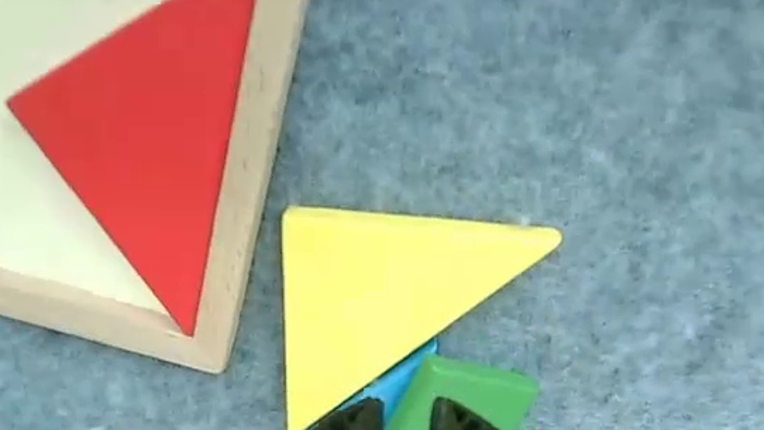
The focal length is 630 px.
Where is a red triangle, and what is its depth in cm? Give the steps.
Position in the image: (131, 120)
Opposite edges: (10, 107), (225, 147)
Apparent span = √((225 - 10)² + (147 - 107)²) = 219 px
True span ≈ 4.7 cm
Distance from the camera = focal length × true span / apparent span = 630 × 4.7 / 219 = 13.5 cm
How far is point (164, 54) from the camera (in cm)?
13.6
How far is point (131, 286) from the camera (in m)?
0.171
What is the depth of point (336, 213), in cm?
15.3
